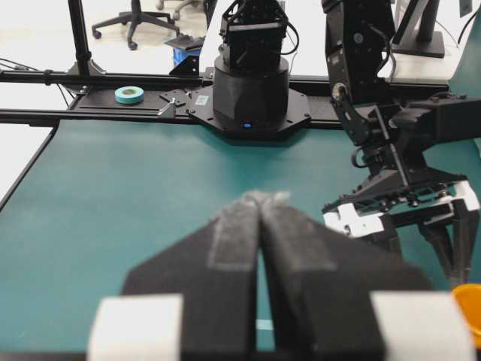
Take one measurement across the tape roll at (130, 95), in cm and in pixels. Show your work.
Real size: about 5.0 cm
Opposite edges: (114, 95), (143, 95)
Apparent size = 143 - 114 = 29 px
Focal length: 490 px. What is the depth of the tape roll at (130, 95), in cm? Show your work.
Distance from the camera = focal length * real size / apparent size = 490 * 5.0 / 29 = 84.5 cm
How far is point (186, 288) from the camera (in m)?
0.066
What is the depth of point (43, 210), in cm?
59.8
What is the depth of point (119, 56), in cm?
298.5
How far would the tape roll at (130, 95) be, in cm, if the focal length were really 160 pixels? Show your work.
Distance from the camera = focal length * real size / apparent size = 160 * 5.0 / 29 = 27.6 cm
